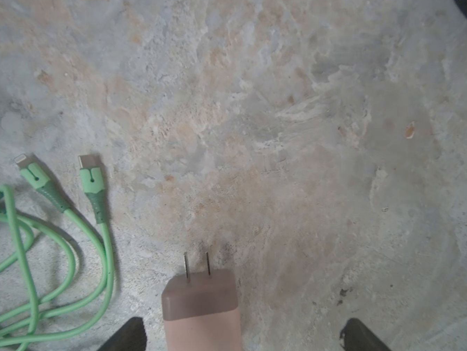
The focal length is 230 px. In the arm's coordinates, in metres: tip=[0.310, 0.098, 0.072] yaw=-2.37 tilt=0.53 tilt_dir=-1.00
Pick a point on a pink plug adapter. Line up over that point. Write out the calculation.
Pink plug adapter: at (200, 299)
Going straight down, the gripper lands at: (235, 295)
Error right in the image: about -0.019 m
Error up in the image: about -0.001 m
Image right, in the arm's axes = (cos(yaw), sin(yaw)) = (cos(-2.37), sin(-2.37)) = (-0.717, -0.697)
Image up, in the arm's axes = (-sin(yaw), cos(yaw)) = (0.697, -0.717)
Move = error right * image right + error up * image up = -0.019 * (-0.717, -0.697) + (-0.001) * (0.697, -0.717) = (0.013, 0.014) m
Target = tip + move = (0.310, 0.098) + (0.013, 0.014) = (0.323, 0.112) m
Length of the move = sqrt(0.013^2 + 0.014^2) = 0.019 m
Lined up already (within 0.02 m)? 0.019 < 0.02, so yes
